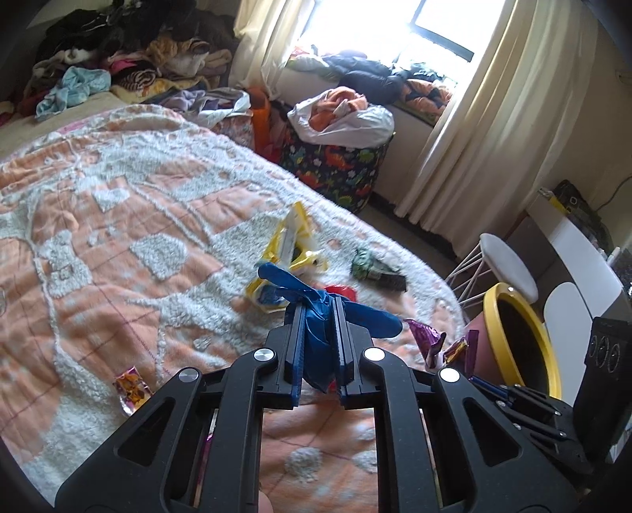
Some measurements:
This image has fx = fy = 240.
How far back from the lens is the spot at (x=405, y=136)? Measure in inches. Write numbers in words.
forty-seven inches
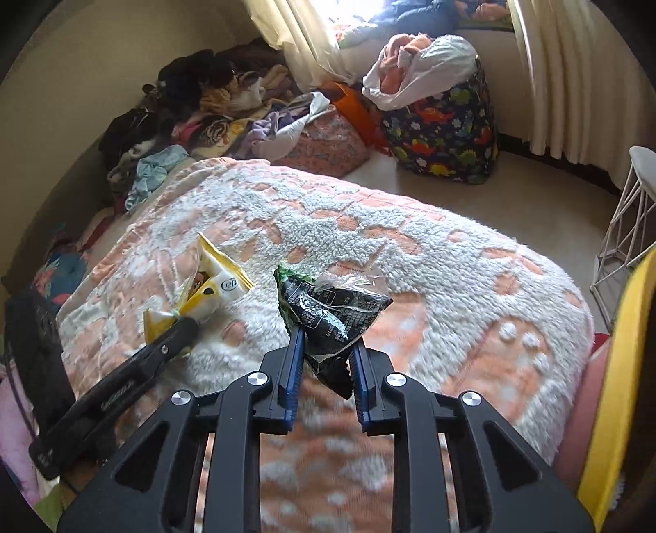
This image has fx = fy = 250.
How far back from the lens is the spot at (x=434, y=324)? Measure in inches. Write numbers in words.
five inches
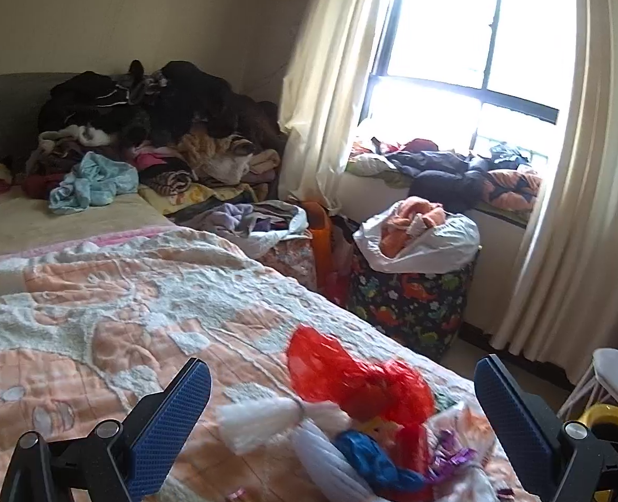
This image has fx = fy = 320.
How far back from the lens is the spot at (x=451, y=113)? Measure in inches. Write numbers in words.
eighty inches
